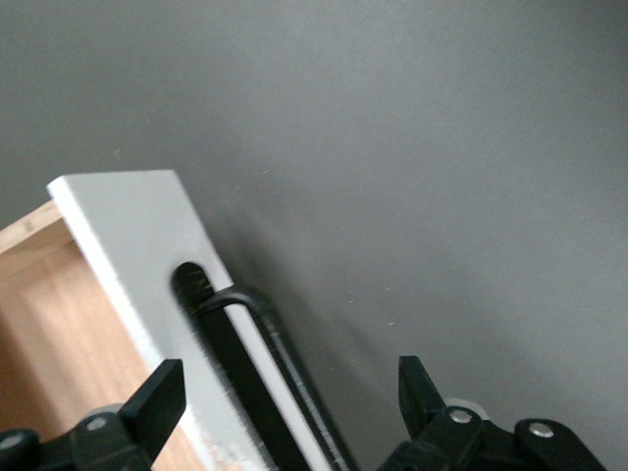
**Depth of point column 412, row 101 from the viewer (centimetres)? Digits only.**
29.2

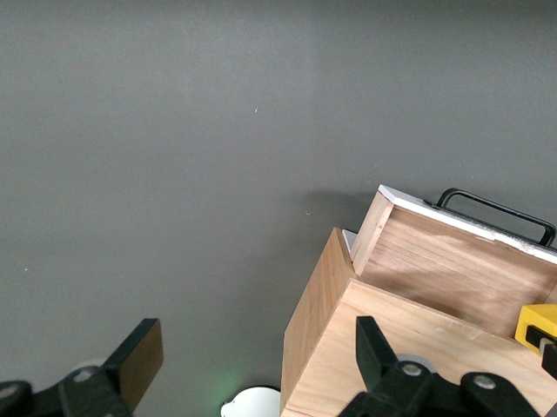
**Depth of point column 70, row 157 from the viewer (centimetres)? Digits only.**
61.3

